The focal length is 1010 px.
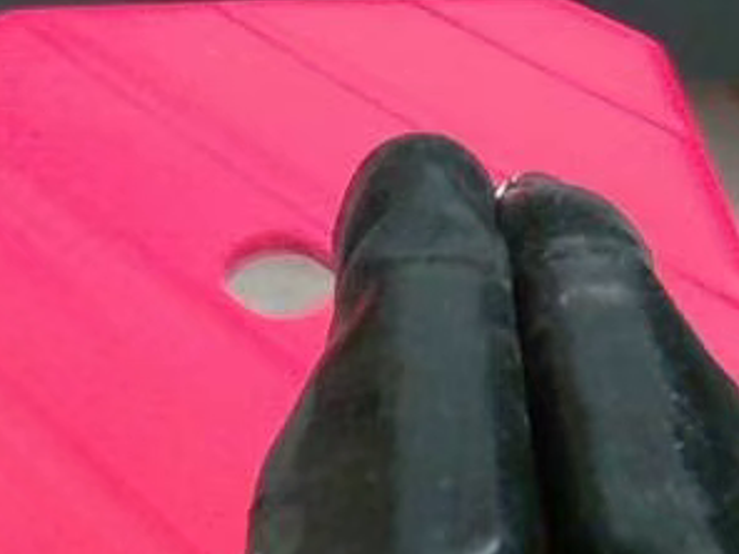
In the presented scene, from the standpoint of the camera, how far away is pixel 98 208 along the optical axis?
29.2 cm

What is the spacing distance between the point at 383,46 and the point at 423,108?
0.036 m

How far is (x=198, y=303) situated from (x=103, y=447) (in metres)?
0.046

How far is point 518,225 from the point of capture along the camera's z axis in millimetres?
81

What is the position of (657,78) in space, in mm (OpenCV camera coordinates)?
(97, -66, 332)

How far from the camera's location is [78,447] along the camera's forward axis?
237 millimetres

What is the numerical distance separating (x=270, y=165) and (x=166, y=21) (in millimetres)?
85

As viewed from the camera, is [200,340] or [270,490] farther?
[200,340]

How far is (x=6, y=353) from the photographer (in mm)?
257

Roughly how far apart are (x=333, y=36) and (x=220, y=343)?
13.5cm

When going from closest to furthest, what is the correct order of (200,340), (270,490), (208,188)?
(270,490)
(200,340)
(208,188)

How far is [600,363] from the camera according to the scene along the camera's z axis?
0.063 metres

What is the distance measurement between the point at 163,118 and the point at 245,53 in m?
0.040

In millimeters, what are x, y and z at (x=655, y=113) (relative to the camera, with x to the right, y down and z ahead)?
(92, -52, 320)

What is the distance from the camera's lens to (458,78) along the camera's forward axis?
1.084 ft

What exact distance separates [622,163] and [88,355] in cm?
16.2

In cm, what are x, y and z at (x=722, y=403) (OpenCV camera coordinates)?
(2.2, 0.8, 6.2)

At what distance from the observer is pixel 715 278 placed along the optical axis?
0.904 feet

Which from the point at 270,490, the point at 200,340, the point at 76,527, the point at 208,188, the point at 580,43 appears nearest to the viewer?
the point at 270,490

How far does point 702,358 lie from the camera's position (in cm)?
6.5

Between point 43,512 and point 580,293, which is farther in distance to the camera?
point 43,512

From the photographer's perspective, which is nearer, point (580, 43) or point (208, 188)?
point (208, 188)

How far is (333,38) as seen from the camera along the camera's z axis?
0.346 meters
